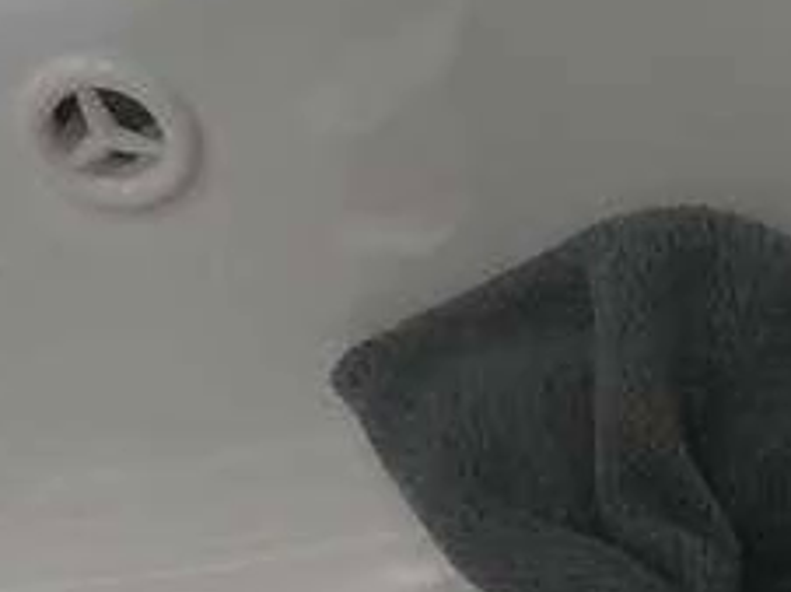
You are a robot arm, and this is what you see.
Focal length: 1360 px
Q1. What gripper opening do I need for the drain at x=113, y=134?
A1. 2.6 cm

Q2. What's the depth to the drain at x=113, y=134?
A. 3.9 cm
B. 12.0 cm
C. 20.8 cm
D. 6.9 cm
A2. C

